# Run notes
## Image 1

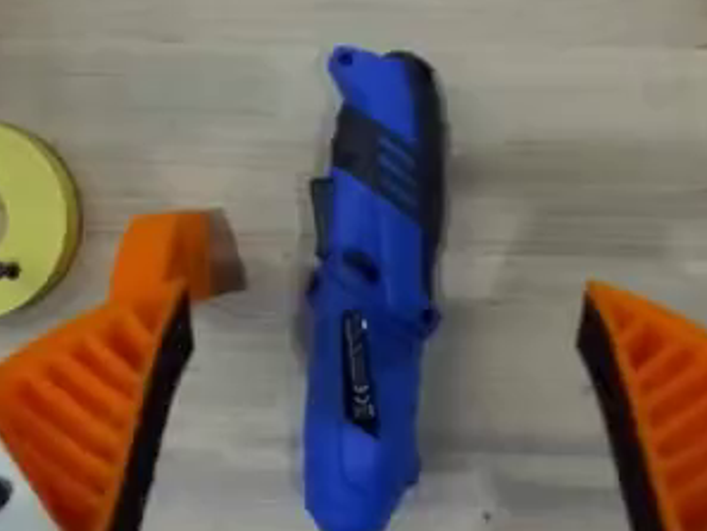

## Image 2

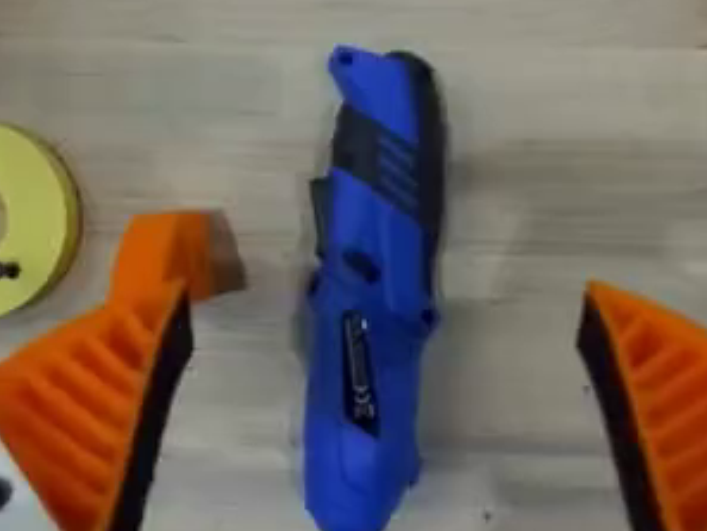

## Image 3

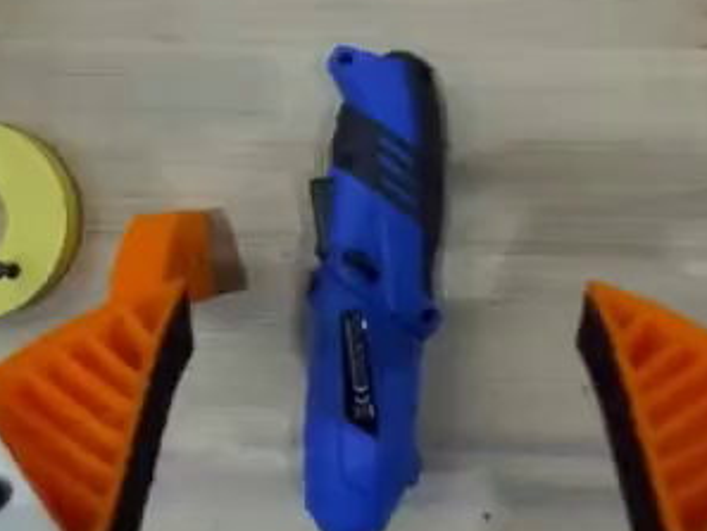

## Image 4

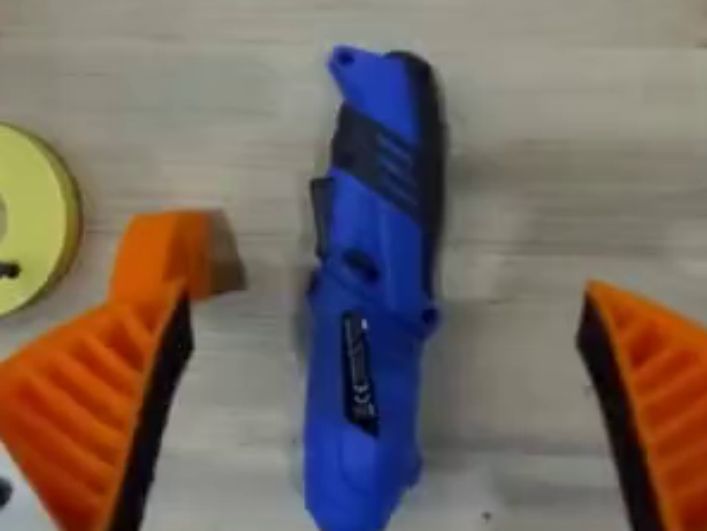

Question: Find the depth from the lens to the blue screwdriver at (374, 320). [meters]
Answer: I'd say 0.347 m.

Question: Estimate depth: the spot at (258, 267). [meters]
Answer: 0.390 m.

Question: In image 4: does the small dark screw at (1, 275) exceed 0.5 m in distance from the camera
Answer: No

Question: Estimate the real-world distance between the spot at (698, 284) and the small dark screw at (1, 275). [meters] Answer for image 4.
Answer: 0.300 m or so.

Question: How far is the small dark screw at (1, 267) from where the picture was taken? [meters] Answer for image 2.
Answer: 0.372 m or so.

